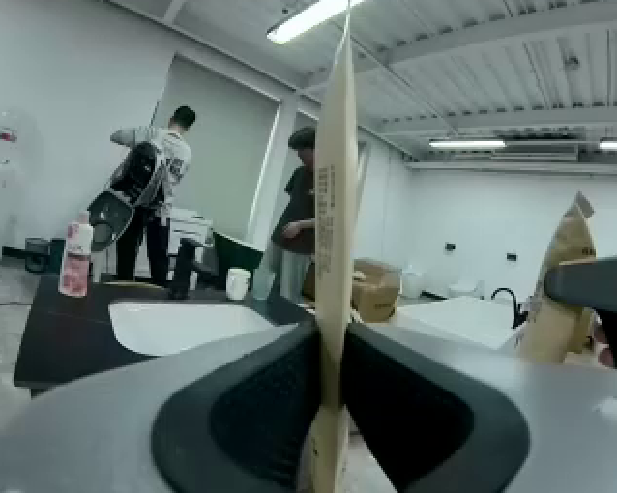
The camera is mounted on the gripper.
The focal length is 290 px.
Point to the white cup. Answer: (x=240, y=283)
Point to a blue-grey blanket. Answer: This photo doesn't show any blue-grey blanket.
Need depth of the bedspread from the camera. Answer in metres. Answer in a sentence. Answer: I can't see the bedspread here.
